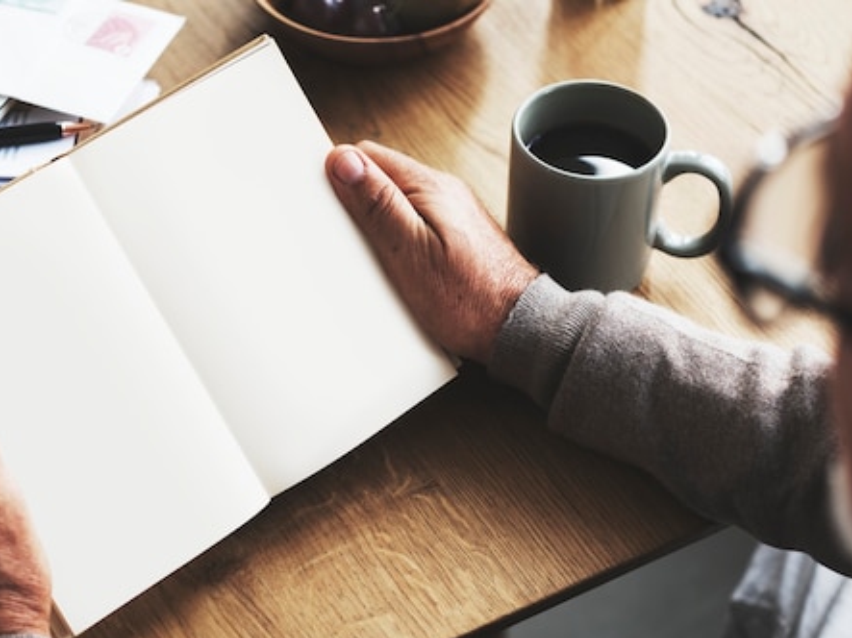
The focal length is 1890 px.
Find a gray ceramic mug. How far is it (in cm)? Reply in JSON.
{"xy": [599, 185], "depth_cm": 91.6}
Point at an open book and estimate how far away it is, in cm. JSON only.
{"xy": [152, 331], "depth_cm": 88.6}
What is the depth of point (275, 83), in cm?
93.3
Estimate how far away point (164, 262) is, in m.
0.896
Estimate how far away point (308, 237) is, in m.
0.929
